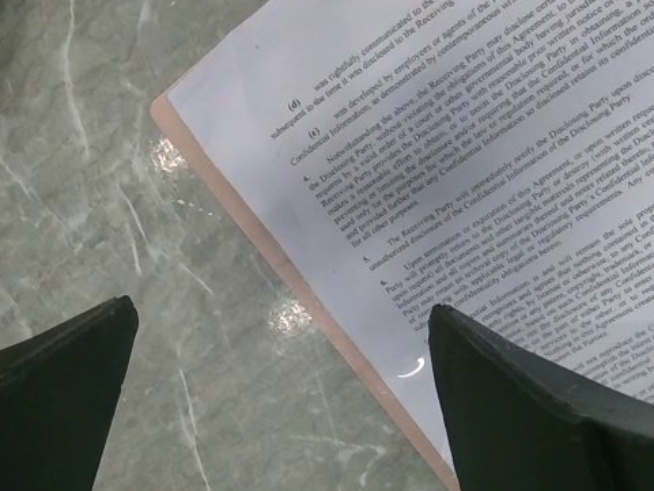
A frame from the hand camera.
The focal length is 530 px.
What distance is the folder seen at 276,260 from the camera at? About 9.1 in
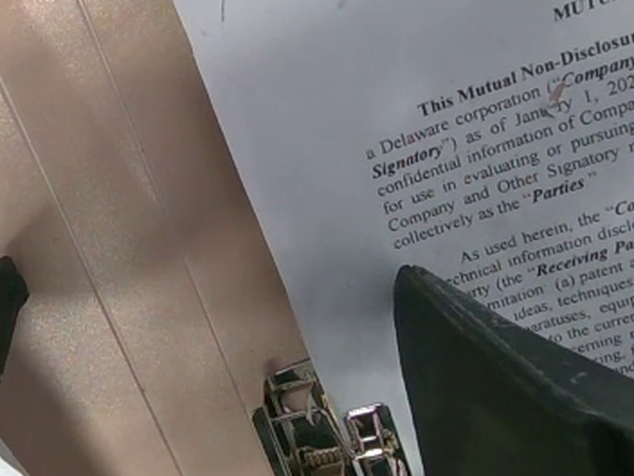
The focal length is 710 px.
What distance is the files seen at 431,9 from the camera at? About 5.3 in
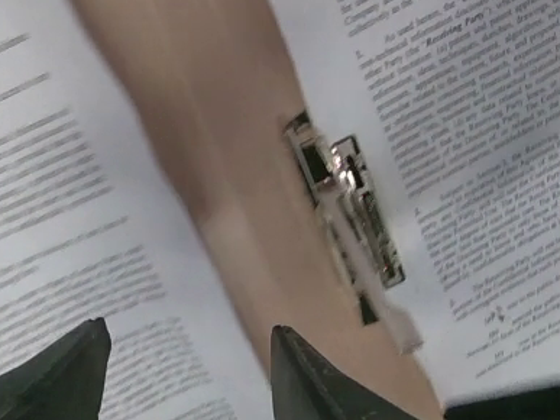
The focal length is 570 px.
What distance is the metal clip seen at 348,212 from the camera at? About 9.4 in
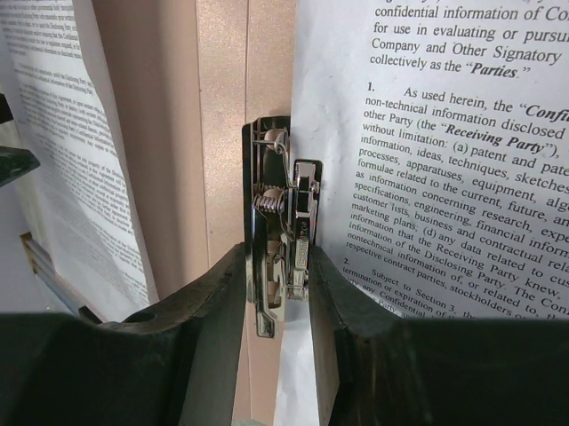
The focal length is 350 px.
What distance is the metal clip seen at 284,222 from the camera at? About 5.1 in
